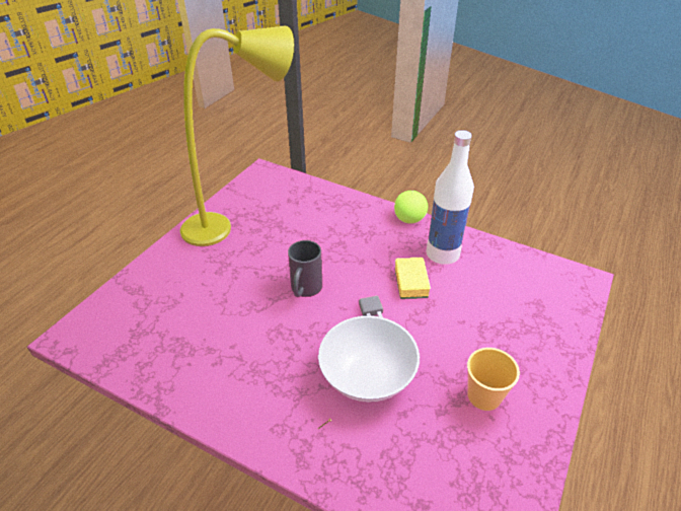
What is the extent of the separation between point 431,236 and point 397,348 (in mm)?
289

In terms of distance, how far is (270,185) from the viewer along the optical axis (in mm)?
1391

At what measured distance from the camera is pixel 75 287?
2.38 metres

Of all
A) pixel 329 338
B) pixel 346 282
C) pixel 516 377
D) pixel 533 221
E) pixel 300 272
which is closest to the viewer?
pixel 516 377

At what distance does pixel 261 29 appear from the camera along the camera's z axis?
3.342 feet

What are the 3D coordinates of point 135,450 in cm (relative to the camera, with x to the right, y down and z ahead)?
(-68.5, 65.3, 182.5)

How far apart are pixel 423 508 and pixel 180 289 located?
0.64 metres

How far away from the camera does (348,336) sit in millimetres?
986

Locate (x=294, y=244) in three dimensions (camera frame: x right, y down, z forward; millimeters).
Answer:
(-92, -21, 1076)

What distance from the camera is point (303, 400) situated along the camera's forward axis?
0.92 metres

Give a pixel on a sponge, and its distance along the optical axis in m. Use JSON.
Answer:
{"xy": [411, 278], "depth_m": 1.096}

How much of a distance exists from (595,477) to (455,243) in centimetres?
113.5

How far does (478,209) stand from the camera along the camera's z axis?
2.79 metres

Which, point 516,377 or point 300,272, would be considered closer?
point 516,377

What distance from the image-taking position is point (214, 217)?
1.26m

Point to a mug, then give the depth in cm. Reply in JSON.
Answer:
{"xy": [305, 271], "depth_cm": 105.0}

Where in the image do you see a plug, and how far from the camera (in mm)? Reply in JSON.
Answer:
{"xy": [371, 306], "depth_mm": 1057}

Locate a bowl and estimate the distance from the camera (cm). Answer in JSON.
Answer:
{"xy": [369, 358], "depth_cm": 98.3}

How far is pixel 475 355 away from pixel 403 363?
0.13 m

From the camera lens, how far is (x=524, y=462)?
0.84 metres

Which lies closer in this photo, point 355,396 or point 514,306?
point 355,396
